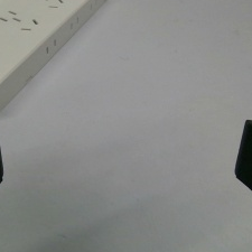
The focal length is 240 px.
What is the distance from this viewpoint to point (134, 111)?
205 millimetres

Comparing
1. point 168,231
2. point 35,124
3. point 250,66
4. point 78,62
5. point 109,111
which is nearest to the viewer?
point 168,231

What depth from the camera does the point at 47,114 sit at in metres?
0.183

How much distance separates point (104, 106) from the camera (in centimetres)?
20.0

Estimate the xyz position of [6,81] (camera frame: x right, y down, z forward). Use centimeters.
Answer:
(-8.6, -3.2, 16.6)

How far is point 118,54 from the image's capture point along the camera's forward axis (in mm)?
241

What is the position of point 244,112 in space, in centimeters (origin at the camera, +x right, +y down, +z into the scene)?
(10.8, -1.2, 23.4)

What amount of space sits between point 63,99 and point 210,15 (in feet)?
0.783

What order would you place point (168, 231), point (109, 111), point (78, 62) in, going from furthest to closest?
point (78, 62), point (109, 111), point (168, 231)

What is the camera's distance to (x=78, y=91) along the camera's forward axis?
0.668 feet

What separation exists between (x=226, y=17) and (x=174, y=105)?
19.1cm

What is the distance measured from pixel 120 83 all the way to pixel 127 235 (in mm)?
127

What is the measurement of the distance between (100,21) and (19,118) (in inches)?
5.94

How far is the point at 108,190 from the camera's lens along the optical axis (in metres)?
0.161

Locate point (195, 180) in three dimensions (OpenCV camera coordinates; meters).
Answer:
(0.050, 0.040, 0.181)

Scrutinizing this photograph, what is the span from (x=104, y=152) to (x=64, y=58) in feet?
0.337

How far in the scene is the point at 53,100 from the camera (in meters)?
0.192

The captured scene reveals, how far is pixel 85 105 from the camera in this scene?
0.196 meters

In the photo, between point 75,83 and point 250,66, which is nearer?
point 75,83

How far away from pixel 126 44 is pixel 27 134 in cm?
14.3

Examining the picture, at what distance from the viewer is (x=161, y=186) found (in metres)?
0.172

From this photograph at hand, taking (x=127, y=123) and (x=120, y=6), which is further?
(x=120, y=6)
